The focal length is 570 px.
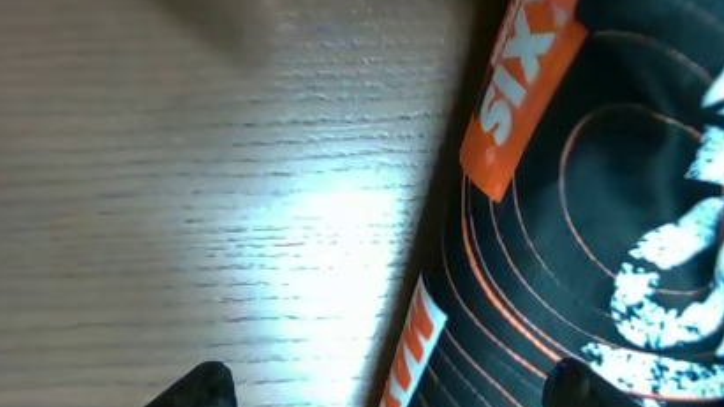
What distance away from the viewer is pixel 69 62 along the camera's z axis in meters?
0.143

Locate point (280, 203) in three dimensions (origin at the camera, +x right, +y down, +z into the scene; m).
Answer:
(-0.022, 0.000, 0.163)

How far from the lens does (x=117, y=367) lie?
183 mm

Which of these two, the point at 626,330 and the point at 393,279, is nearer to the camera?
the point at 626,330

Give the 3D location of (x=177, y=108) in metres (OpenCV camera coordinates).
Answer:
(-0.048, -0.025, 0.150)

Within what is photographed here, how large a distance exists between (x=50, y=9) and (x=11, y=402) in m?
0.125

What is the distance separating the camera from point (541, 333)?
0.434 feet

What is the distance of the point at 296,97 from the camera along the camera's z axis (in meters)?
0.150

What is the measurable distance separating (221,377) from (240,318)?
89mm

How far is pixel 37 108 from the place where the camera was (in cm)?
14.8

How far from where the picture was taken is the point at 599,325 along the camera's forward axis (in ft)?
0.424

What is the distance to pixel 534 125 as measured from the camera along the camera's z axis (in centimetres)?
11.6

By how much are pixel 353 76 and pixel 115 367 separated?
0.118 metres

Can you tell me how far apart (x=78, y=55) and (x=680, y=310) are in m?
0.156

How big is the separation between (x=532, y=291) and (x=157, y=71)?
10.6 cm

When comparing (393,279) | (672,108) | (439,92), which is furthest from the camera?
(393,279)

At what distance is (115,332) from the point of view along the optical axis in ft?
0.582

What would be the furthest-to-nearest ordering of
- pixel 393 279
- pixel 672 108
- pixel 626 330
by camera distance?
pixel 393 279 → pixel 626 330 → pixel 672 108

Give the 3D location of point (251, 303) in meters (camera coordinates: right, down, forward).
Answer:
(-0.033, 0.030, 0.176)

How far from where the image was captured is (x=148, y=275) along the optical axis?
17.0 cm

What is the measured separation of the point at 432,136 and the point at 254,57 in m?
0.051

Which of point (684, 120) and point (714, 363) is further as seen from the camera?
point (714, 363)
